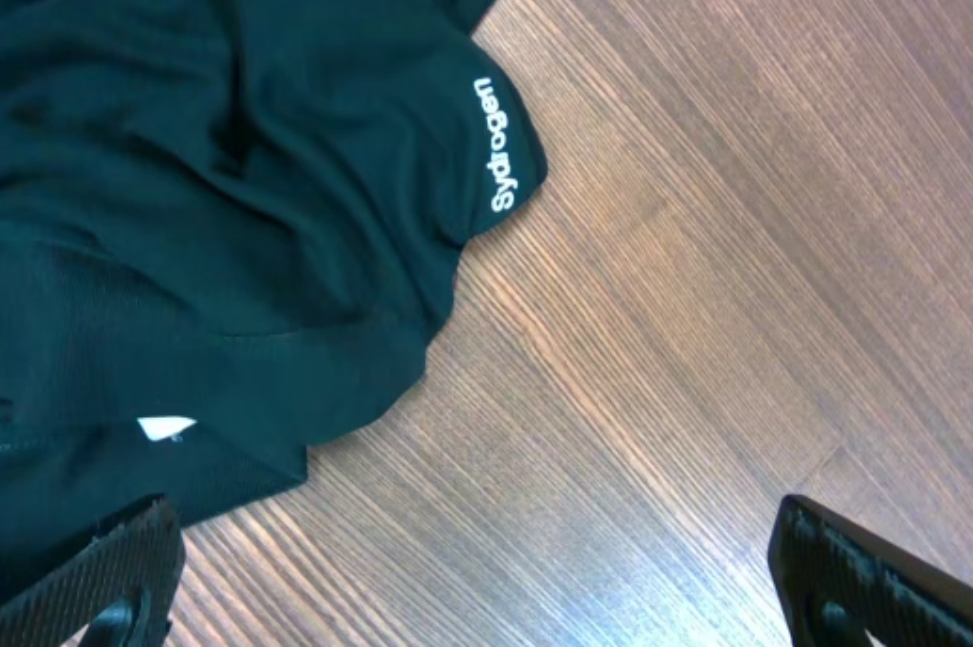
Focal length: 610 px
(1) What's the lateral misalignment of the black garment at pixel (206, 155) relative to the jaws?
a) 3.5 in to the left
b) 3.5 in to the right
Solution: a
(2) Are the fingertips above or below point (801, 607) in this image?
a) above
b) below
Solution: a
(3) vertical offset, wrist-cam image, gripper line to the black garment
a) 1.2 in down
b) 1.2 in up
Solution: b
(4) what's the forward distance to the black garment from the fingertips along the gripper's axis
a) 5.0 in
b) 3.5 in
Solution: a
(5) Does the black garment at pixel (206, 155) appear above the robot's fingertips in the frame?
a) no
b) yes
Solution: b
